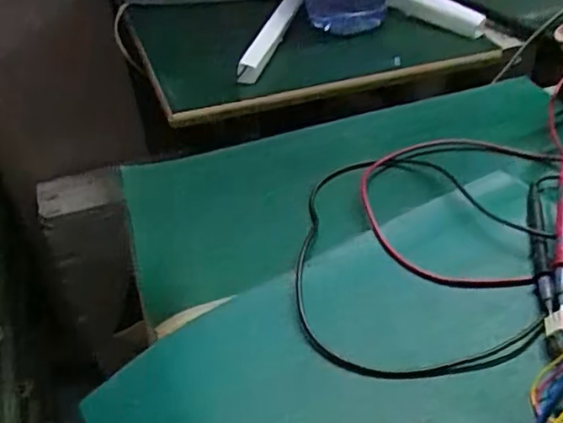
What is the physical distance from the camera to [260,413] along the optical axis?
1.194ft

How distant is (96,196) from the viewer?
3.589 ft

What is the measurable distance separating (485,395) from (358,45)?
0.542 m

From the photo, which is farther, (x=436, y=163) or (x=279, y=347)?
(x=436, y=163)

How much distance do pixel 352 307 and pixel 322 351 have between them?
0.134ft

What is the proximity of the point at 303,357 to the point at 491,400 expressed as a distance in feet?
0.365

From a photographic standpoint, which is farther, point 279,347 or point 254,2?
point 254,2

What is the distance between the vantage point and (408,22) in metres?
0.776

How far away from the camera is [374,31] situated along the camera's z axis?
782 mm

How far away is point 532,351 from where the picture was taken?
363mm

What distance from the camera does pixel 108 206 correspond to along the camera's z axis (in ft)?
3.614

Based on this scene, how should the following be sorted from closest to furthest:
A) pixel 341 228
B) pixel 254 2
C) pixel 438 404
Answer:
1. pixel 438 404
2. pixel 341 228
3. pixel 254 2

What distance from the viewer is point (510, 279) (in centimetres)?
40.6

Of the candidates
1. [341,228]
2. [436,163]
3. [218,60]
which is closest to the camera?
[341,228]

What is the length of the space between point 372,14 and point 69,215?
658mm

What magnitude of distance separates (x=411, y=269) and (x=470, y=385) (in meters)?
0.094

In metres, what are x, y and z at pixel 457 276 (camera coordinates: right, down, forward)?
(0.118, 0.044, 0.414)

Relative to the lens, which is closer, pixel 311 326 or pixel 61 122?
pixel 311 326

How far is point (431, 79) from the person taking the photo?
2.329 feet

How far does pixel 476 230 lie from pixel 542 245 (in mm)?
45

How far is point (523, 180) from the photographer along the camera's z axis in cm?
48.9

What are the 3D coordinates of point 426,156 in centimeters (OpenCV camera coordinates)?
(12.1, -4.6, 51.7)

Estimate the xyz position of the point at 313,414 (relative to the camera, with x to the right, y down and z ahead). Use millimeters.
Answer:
(18, 115, 353)
